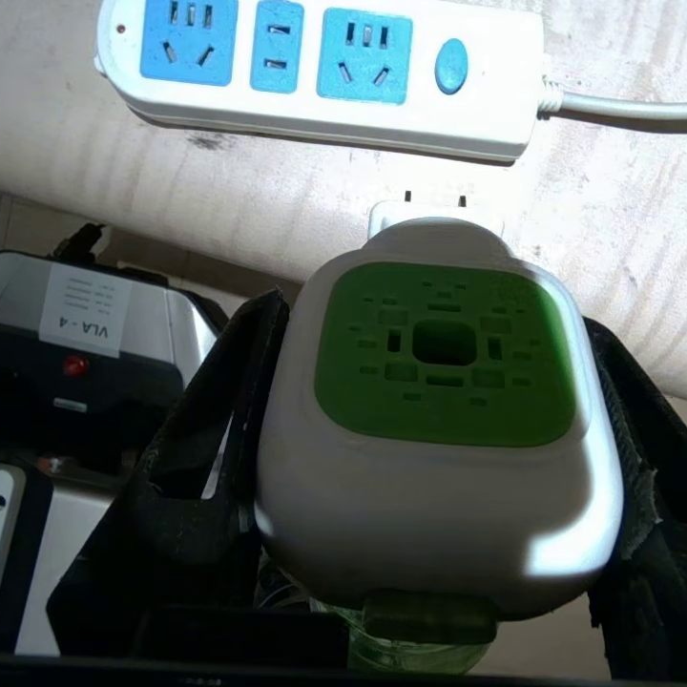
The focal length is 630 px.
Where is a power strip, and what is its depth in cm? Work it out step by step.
Pixel: (378, 72)
Opposite edges: (98, 38), (545, 89)
Span in pixels = sqrt((545 - 98)^2 + (89 - 38)^2) = 450 px
True span: about 18.3 cm
Depth = focal length * true span / span in pixels = 630 * 18.3 / 450 = 25.6 cm
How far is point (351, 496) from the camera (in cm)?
7.7
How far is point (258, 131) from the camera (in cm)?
27.7
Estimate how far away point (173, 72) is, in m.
0.25
